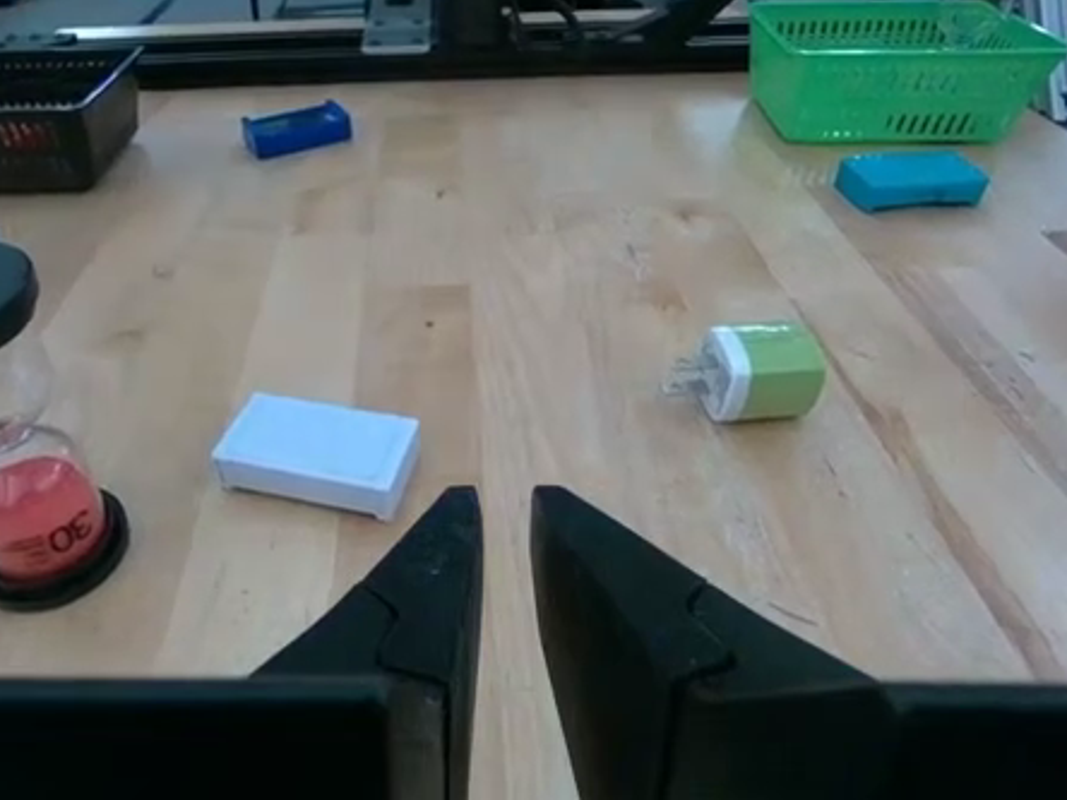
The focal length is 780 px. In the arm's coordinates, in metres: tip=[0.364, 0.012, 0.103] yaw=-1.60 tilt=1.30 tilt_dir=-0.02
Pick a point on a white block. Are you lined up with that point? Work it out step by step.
White block: at (316, 452)
Going straight down, the gripper lands: below the image
Offset right in the image ~ -0.049 m
Offset up in the image ~ 0.111 m
Image right, in the arm's axes = (cos(yaw), sin(yaw)) = (cos(-1.60), sin(-1.60)) = (-0.029, -1.000)
Image up, in the arm's axes = (-sin(yaw), cos(yaw)) = (1.000, -0.029)
Move = offset right * image right + offset up * image up = -0.049 * (-0.029, -1.000) + 0.111 * (1.000, -0.029) = (0.112, 0.046) m
Goal = tip + move = (0.364, 0.012) + (0.112, 0.046) = (0.476, 0.058) m
Distance to move = sqrt(0.112**2 + 0.046**2) = 0.121 m
Lined up (within 0.02 m)? 0.121 >= 0.02, so no
